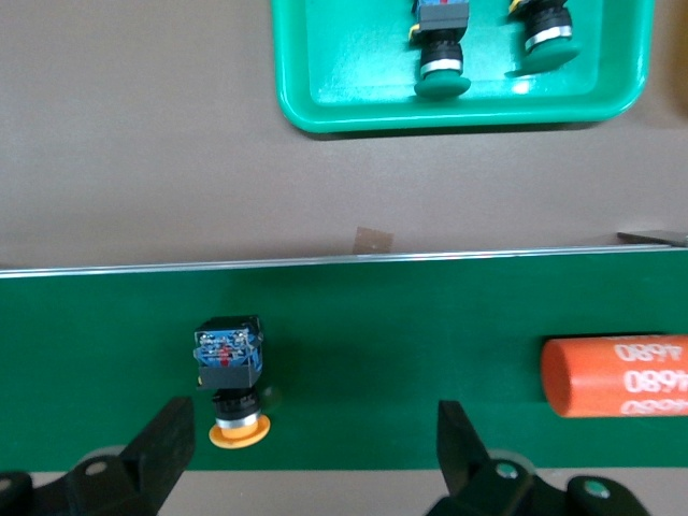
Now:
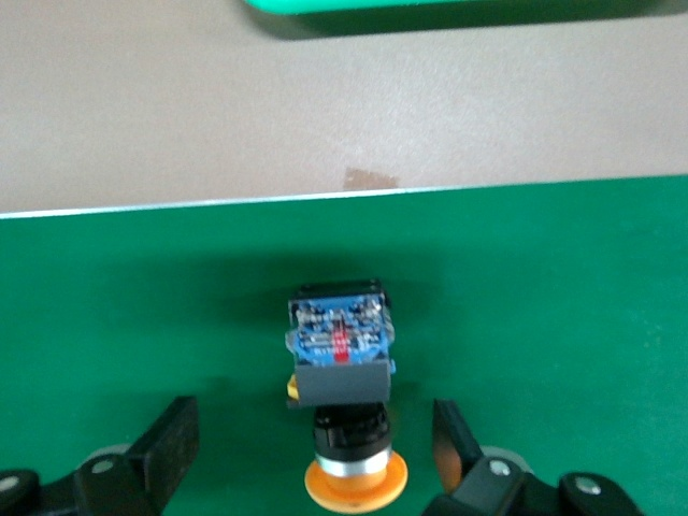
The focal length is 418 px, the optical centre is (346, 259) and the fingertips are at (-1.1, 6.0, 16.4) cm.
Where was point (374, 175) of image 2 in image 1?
[376, 232]
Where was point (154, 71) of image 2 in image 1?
[223, 159]
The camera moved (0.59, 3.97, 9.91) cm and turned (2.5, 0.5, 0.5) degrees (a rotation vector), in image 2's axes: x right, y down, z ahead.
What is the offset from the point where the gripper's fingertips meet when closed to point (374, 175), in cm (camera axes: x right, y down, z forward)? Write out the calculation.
In image 1: (376, 232)
Lens distortion: small
Corrected for the turn = (376, 232) rotated by (-2.5, -0.5, -0.5) degrees = (372, 250)
Disparity in y = 250 - 175 = 75 px
Pixels from centre = 250 - 259 = -9 px
Depth = (focal length * move down - pixels from centre * move ahead) / disparity = (418 * 3.97 - (-9) * 9.91) / 75 = (1659.46 - (-89.19)) / 75 = 1748.65 / 75 = 23.3 cm
Right of the camera = (x - centre x) * depth / focal length = (374 - 346) * 23.3 / 418 = 1.6 cm
Down from the camera = (y - centre y) * depth / focal length = (175 - 259) * 23.3 / 418 = -4.7 cm
Offset = (right, down, depth) - fingertips = (1.6, -4.7, 23.3) - (-1.1, 6.0, 16.4) = (2.7, -10.7, 6.9) cm
Between the fingers? no
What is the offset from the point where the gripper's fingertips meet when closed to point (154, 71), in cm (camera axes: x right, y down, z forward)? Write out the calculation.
In image 1: (223, 159)
Lens distortion: small
Corrected for the turn = (223, 159) rotated by (-2.5, -0.5, -0.5) degrees = (219, 179)
Disparity in y = 179 - 71 = 108 px
Pixels from centre = 179 - 259 = -80 px
Depth = (focal length * move down - pixels from centre * move ahead) / disparity = (418 * 3.97 - (-80) * 9.91) / 108 = (1659.46 - (-792.8)) / 108 = 2452.26 / 108 = 22.7 cm
Right of the camera: about -10.6 cm
Down from the camera: about -10.4 cm
Offset = (right, down, depth) - fingertips = (-10.6, -10.4, 22.7) - (-1.1, 6.0, 16.4) = (-9.5, -16.4, 6.3) cm
Between the fingers? no
